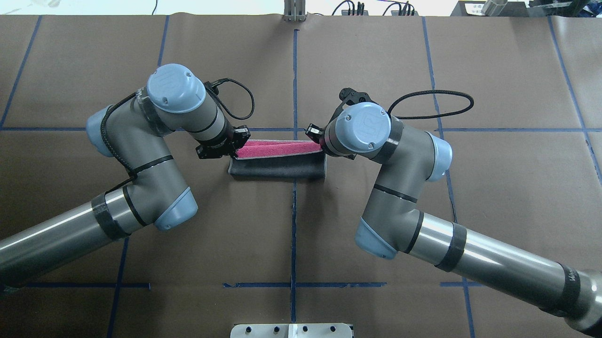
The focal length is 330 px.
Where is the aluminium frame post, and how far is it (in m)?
(294, 10), 0.991 m
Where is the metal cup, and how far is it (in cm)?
(493, 8), 107.9 cm
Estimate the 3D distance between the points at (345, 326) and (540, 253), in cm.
50.1
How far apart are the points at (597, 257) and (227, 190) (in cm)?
90.8
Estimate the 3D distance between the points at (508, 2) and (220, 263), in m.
1.197
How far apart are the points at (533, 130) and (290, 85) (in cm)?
68.0
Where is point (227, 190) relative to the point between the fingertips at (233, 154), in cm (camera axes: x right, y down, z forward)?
-1.7, 9.2, 1.5
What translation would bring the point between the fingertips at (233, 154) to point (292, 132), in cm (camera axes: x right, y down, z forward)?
14.4, -6.2, 7.8
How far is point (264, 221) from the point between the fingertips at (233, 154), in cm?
18.4
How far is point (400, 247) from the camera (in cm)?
53.2
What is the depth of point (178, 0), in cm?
119.4
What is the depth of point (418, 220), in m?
0.522
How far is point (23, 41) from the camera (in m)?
0.988
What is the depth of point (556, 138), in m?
0.894
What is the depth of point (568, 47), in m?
1.003
